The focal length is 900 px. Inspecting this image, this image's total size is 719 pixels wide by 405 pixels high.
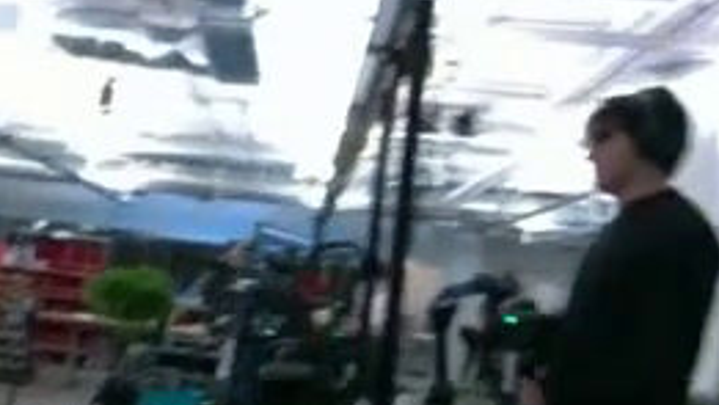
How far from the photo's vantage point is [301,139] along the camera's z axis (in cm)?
535.5

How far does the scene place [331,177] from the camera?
530.1 cm

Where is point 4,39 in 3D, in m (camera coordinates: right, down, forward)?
(-2.073, -0.959, 5.073)

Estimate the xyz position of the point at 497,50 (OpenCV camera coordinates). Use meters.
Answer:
(0.696, -0.787, 5.070)

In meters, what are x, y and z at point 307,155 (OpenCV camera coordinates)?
(-0.327, -0.267, 5.341)

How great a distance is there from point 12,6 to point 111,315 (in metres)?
3.039

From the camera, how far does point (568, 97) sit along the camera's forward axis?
206.37 inches

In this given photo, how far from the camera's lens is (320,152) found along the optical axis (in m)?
5.349

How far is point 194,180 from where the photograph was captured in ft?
17.473

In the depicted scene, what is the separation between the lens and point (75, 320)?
5.146m

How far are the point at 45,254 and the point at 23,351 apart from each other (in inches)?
23.75

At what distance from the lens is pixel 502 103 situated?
17.253ft

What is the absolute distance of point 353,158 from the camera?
5.232 meters

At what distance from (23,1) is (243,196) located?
5.473ft

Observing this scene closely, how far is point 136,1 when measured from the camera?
16.087 ft
